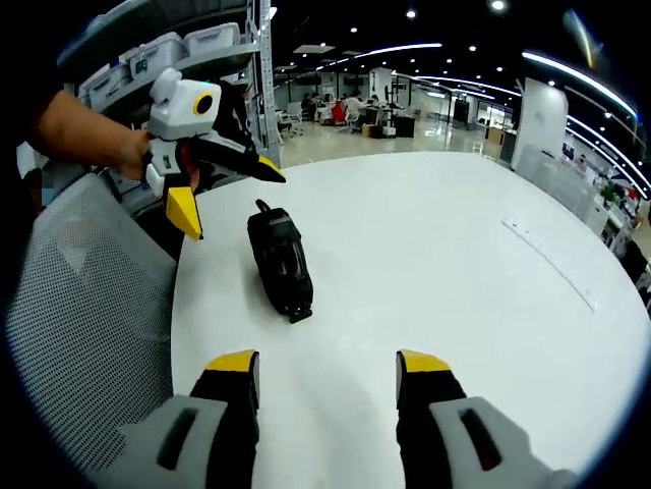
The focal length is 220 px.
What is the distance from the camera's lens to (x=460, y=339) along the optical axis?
17.3 cm

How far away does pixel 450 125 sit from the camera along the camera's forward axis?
14.799 feet

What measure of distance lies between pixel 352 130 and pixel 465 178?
4523mm

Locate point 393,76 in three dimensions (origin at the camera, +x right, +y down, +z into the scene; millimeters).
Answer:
(1773, -4815, 4266)

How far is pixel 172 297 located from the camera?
0.243 meters

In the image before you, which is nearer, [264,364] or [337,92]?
[264,364]

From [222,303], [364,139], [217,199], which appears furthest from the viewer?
[364,139]

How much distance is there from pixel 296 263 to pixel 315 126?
5.600 meters

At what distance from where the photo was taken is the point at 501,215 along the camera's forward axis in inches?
13.91

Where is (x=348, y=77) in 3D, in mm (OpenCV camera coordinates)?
(550, -4871, 4557)

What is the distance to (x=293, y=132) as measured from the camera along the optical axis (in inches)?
170.41

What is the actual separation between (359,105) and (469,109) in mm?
3333

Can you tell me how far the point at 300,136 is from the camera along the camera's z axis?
163.85 inches

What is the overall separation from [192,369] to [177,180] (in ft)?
0.569

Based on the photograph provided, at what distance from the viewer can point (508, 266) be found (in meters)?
0.241

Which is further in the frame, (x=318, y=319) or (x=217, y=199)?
(x=217, y=199)

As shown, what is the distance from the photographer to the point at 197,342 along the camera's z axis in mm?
180

